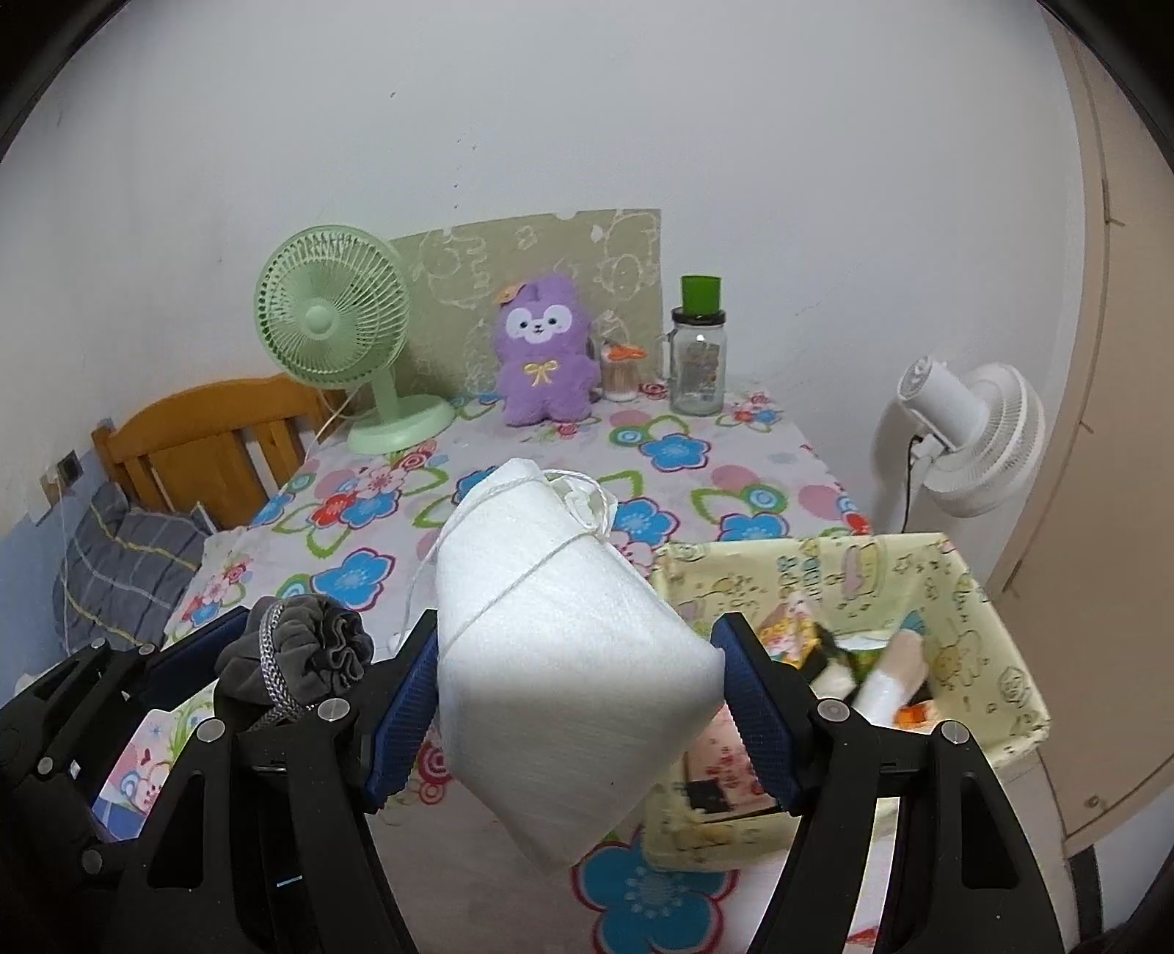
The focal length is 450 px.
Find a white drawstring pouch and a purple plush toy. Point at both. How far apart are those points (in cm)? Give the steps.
White drawstring pouch: pixel (577, 687), depth ~ 8.9 cm
Purple plush toy: pixel (548, 376), depth ~ 57.4 cm
Gap across the image ~ 20.9 cm
Depth gap = 57.4 - 8.9 = 48.5 cm
Distance = sqrt(gap across the image**2 + depth gap**2) = sqrt(20.9**2 + 48.5**2) = 52.8 cm
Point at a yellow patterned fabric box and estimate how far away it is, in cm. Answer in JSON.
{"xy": [874, 588], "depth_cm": 23.7}
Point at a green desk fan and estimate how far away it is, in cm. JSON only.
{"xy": [332, 312], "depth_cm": 42.8}
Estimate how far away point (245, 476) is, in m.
0.78
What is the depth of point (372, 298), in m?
0.44
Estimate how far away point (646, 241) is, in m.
0.59
